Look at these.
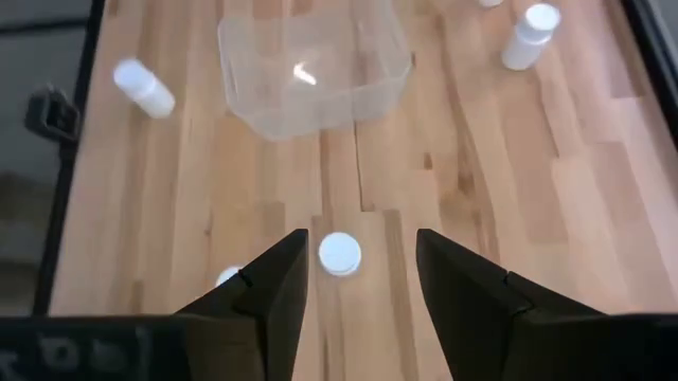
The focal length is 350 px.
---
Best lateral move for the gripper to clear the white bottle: left.
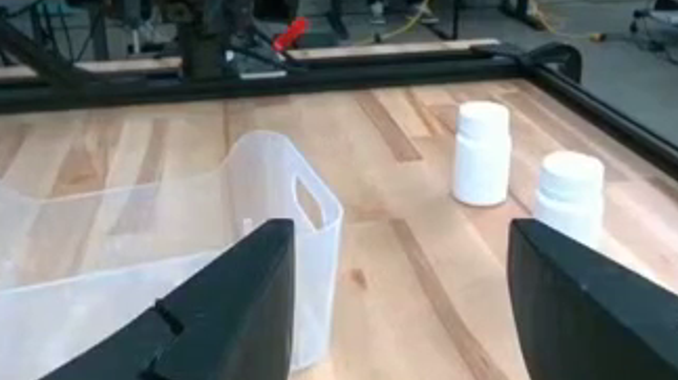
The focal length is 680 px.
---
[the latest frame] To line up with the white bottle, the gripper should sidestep right.
